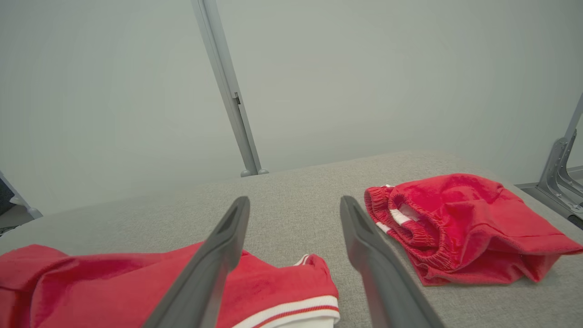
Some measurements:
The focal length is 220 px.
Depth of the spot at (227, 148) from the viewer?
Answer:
Close to 779 millimetres.
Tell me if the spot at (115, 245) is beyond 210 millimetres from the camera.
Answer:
Yes
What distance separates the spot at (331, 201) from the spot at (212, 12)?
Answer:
roughly 590 millimetres
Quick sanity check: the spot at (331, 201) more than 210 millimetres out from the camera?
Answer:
Yes
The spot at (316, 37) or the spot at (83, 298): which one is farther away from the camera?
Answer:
It's the spot at (316, 37).
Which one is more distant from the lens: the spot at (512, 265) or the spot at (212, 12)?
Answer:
The spot at (212, 12), it's more distant.
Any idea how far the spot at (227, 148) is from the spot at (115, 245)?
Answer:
Roughly 490 millimetres.
